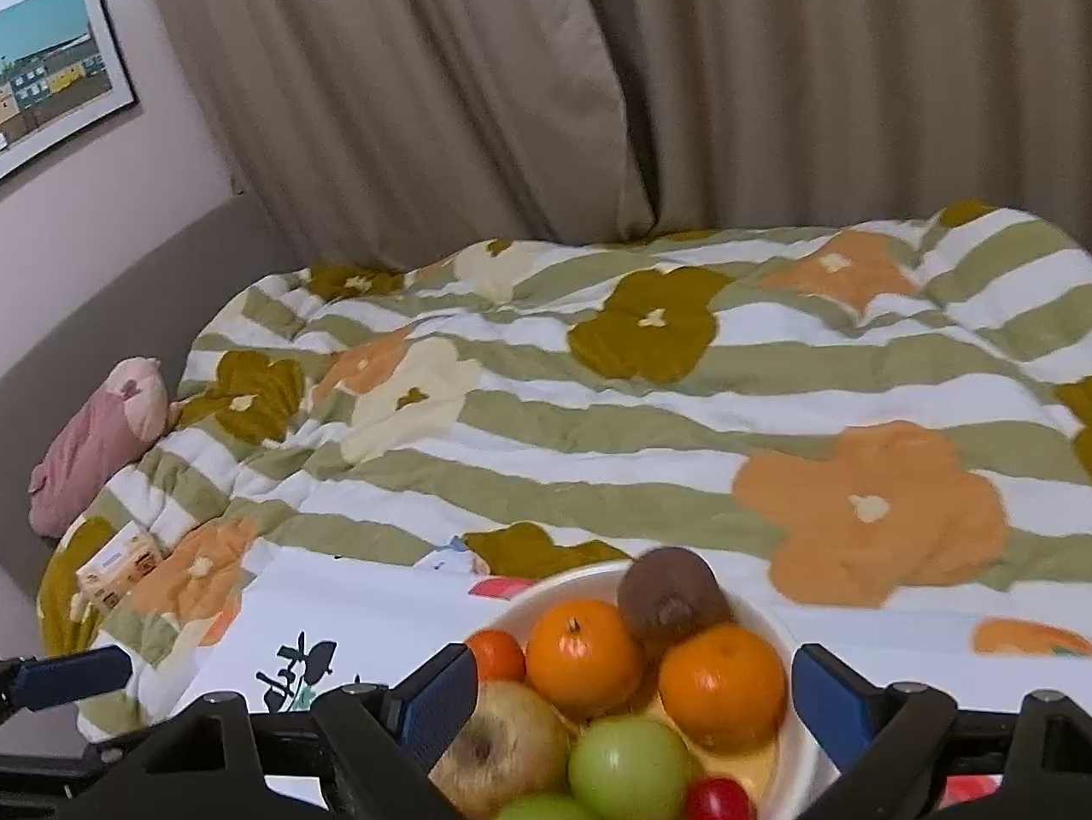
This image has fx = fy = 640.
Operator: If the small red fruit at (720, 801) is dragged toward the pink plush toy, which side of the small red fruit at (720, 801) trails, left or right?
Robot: right
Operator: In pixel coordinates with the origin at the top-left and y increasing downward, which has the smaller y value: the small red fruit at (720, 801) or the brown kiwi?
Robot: the brown kiwi
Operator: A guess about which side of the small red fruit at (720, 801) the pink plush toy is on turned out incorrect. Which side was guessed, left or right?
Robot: right
